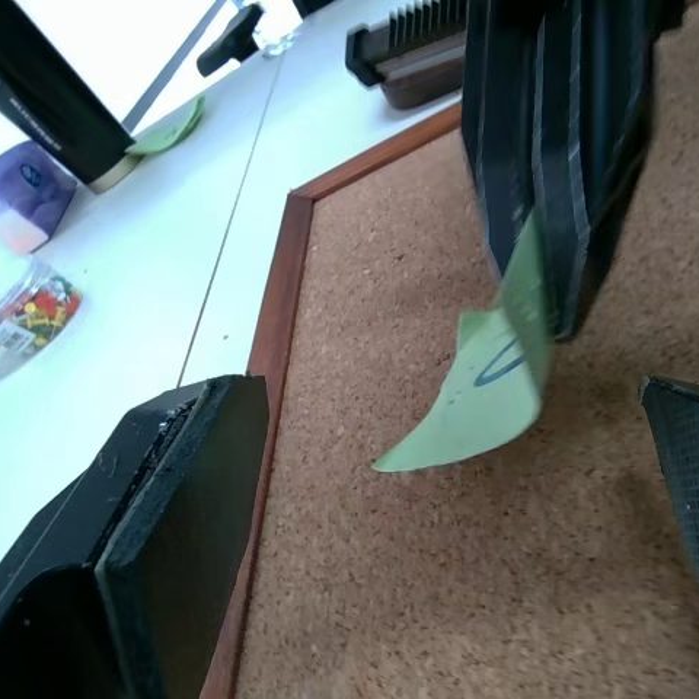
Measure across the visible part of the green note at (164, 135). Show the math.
True span ~ 7.6 cm
Opposite edges: (135, 154), (203, 111)
Apparent span = sqrt((203 - 135)**2 + (154 - 111)**2) = 80 px
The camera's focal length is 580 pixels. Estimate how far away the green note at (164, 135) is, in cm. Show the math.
Distance from the camera = focal length * true span / apparent span = 580 * 7.6 / 80 = 55.1 cm
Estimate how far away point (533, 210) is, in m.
0.100
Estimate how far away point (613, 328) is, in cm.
13.8
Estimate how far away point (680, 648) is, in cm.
9.3
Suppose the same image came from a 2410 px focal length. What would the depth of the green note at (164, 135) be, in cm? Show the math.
Distance from the camera = focal length * true span / apparent span = 2410 * 7.6 / 80 = 228.9 cm
